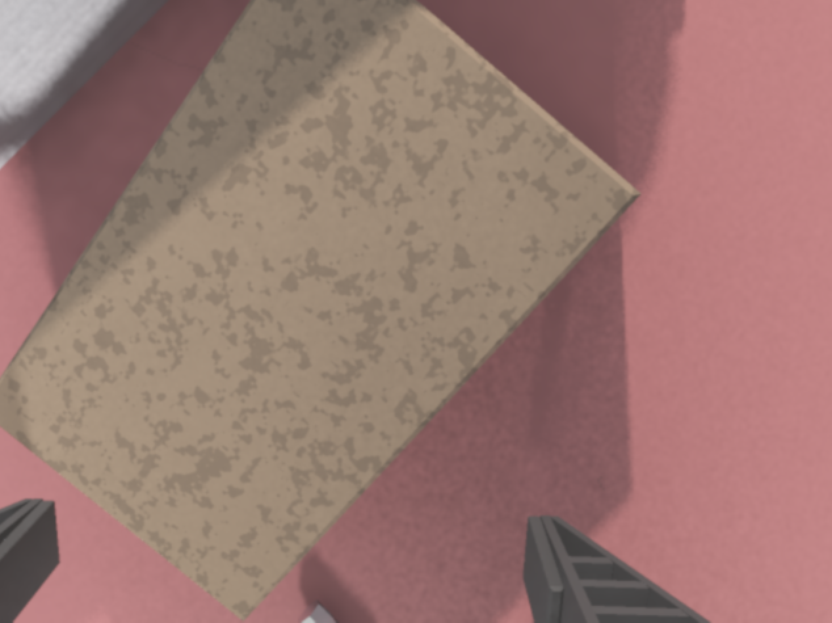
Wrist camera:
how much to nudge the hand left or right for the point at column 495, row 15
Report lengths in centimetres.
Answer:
3.2 cm right
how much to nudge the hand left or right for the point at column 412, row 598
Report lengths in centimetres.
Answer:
2.0 cm right
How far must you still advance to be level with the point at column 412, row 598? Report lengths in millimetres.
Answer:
12 mm
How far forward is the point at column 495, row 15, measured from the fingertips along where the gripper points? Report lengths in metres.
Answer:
0.009 m
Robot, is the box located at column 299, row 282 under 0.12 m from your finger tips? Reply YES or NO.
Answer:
YES
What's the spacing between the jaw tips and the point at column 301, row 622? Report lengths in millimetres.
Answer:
26 mm
